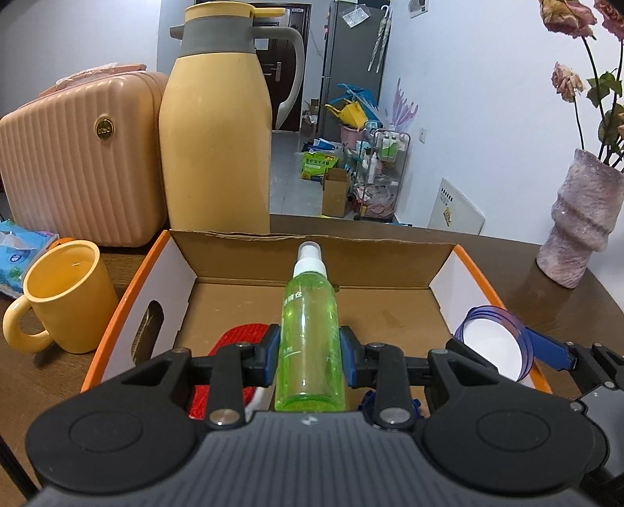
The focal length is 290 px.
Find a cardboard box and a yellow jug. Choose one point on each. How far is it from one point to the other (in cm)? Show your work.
Cardboard box: at (336, 178), depth ≈ 202.0 cm
Yellow jug: at (215, 108), depth ≈ 26.0 cm
Gap in the image plane ≈ 51.0 cm
Depth gap = 202.0 - 26.0 = 176.0 cm
Straight-line distance = √(gap in the image plane² + depth gap²) = √(51.0² + 176.0²) = 183.2 cm
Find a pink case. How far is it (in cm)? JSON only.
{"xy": [81, 171], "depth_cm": 26.8}
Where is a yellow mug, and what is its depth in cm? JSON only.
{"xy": [70, 293], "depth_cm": 18.7}
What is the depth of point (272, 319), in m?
0.293
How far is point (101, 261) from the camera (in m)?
0.232
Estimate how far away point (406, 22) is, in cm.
162.0
